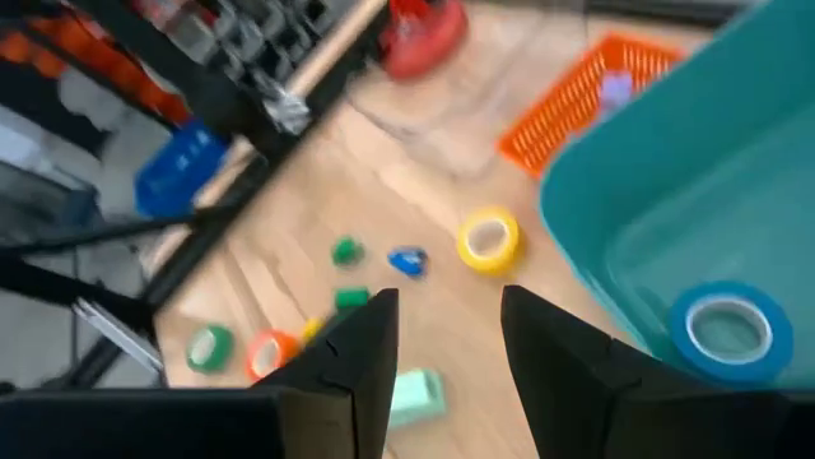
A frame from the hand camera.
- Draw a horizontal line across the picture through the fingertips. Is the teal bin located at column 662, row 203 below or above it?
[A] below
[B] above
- B
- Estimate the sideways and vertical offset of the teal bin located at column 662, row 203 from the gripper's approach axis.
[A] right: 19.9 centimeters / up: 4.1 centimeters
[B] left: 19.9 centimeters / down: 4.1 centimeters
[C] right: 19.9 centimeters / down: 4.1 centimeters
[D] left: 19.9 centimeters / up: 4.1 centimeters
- C
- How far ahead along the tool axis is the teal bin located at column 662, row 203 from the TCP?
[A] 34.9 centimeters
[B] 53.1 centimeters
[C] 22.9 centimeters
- C
